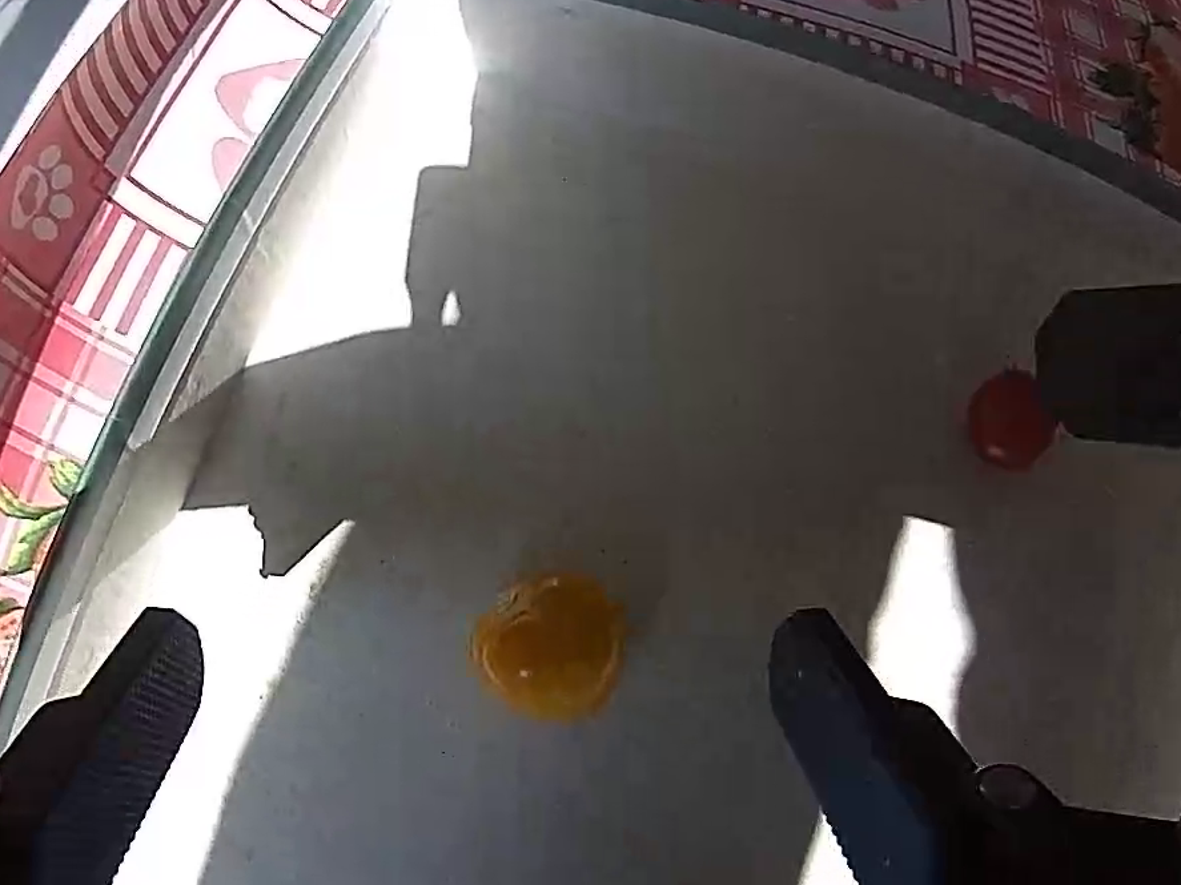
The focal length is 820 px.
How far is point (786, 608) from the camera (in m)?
0.138
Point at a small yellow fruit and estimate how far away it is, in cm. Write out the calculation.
Pixel: (546, 646)
Opposite edges: (504, 702), (605, 588)
Size in pixels = sqrt((605 - 504)^2 + (702 - 588)^2) = 152 px
Physical size: about 2.3 cm
Distance from the camera = focal length * physical size / size in pixels = 820 * 2.3 / 152 = 12.4 cm
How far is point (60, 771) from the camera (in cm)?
7.2
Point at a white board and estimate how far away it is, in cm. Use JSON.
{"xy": [611, 232], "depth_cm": 16.9}
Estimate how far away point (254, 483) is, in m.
0.150
